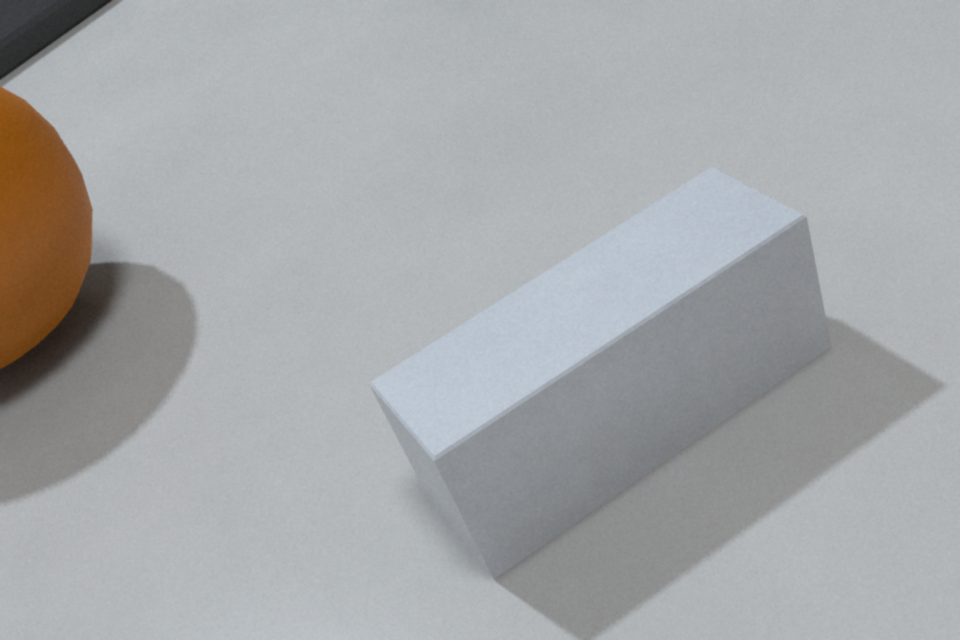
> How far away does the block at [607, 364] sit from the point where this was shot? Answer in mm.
~182 millimeters.
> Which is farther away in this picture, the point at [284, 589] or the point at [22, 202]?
The point at [22, 202].
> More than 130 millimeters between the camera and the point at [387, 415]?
Yes.
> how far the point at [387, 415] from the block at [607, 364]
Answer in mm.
~38 millimeters.
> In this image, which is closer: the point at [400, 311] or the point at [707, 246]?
The point at [707, 246].
